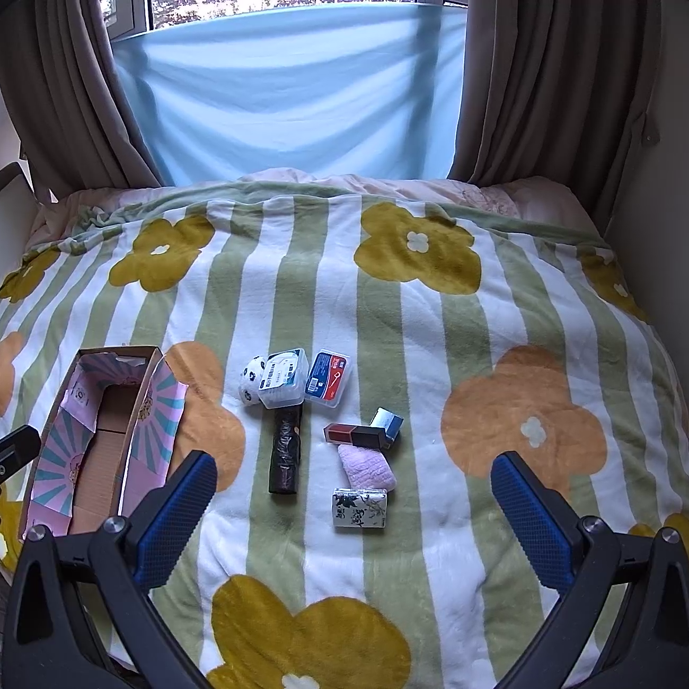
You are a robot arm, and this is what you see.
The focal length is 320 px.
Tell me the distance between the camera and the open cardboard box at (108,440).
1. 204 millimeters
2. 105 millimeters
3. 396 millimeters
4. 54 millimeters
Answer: 3
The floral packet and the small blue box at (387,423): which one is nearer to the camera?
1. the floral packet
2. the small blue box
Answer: 1
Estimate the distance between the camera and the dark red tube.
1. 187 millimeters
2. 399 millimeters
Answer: 2
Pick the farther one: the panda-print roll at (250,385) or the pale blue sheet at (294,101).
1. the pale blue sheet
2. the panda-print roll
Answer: 1
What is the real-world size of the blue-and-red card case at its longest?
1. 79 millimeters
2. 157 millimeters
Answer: 1
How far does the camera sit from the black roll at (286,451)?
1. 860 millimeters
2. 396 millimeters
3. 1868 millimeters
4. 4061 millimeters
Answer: 2
